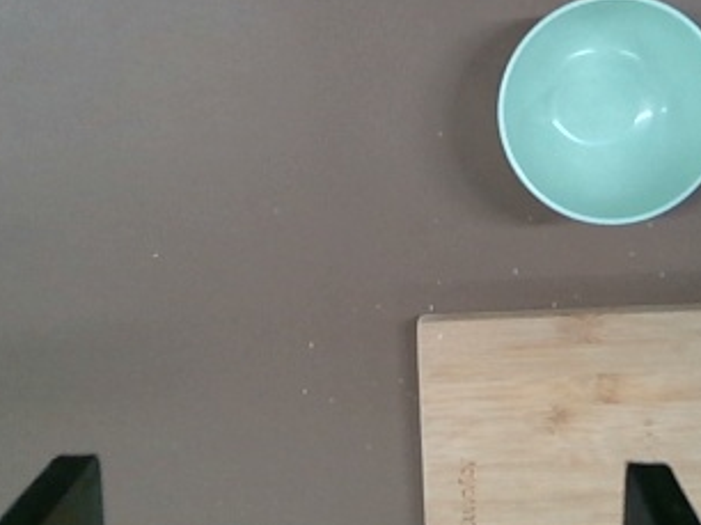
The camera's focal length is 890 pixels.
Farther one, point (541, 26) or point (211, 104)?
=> Point (211, 104) is further away.
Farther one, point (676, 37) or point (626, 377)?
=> Point (626, 377) is further away.
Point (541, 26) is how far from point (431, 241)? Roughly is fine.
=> ~146 millimetres
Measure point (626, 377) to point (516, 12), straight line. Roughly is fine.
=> It's about 221 millimetres.
